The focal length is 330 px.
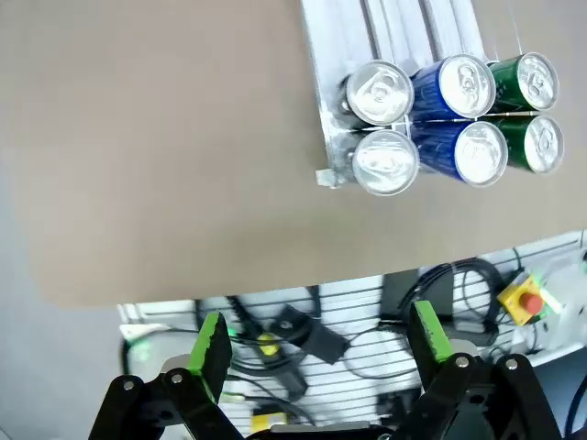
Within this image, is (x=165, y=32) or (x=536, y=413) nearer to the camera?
(x=536, y=413)

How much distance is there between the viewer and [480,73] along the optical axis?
211 mm

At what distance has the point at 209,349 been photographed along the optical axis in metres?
0.12

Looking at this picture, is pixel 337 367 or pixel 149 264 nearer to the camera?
pixel 149 264

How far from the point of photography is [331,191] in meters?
0.38

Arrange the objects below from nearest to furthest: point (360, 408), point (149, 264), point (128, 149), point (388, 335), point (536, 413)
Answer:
point (536, 413)
point (128, 149)
point (149, 264)
point (388, 335)
point (360, 408)

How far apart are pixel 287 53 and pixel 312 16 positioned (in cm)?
5.3

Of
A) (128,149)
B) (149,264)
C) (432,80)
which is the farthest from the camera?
(149,264)

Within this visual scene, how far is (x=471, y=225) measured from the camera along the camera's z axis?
38.9 centimetres

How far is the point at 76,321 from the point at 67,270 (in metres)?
1.03

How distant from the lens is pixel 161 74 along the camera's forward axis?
1.142ft

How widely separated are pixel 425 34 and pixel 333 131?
0.544ft

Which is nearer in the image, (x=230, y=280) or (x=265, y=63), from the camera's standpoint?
(x=265, y=63)

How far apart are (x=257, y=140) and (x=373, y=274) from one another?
21.8cm

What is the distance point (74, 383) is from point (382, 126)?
1.78 meters

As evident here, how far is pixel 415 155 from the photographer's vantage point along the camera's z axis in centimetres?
24.7

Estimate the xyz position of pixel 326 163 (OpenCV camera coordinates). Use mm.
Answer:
(37, -69, 374)

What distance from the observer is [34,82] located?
13.59 inches

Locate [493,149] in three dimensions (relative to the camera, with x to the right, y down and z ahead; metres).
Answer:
(0.159, -0.059, 0.226)

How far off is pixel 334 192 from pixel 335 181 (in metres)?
0.02

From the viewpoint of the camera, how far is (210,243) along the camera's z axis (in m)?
0.40

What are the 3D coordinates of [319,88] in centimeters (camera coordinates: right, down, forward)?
(2.9, -15.1, 34.7)

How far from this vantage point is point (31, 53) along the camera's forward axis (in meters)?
0.33
